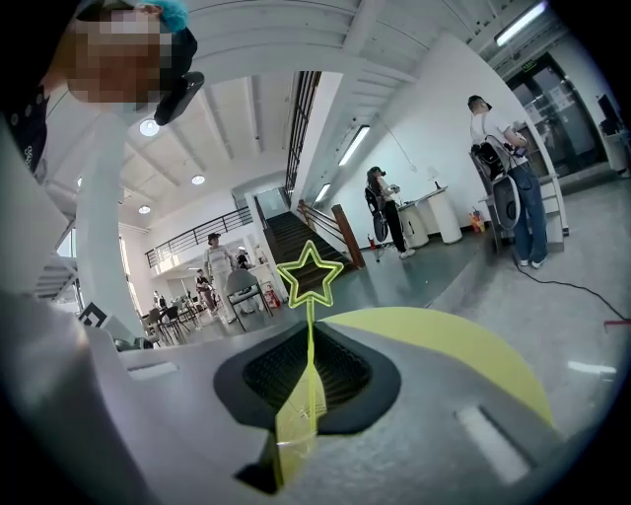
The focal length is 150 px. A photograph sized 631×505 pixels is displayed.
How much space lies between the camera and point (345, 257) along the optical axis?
288.8 centimetres

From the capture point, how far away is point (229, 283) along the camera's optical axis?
1.662 meters

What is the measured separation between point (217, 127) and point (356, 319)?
7.029 metres

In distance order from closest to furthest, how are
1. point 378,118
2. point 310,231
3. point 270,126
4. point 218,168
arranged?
point 378,118 → point 310,231 → point 270,126 → point 218,168

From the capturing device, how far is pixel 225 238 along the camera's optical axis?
5.701 metres

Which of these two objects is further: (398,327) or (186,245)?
(186,245)

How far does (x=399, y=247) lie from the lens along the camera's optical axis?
211.0cm

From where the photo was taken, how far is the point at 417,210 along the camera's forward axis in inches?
87.91

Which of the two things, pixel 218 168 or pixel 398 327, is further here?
pixel 218 168

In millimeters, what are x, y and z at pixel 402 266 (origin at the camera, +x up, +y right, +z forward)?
(-235, 1163, 1774)

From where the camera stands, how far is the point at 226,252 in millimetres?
2548

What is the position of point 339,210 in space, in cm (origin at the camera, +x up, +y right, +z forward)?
(69.9, 46.1, 262.7)

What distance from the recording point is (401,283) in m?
1.378

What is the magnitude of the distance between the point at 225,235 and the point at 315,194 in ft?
13.517

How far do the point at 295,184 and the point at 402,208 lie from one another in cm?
327.7

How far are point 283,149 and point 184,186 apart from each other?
17.298 ft

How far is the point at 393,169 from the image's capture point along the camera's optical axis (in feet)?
8.125
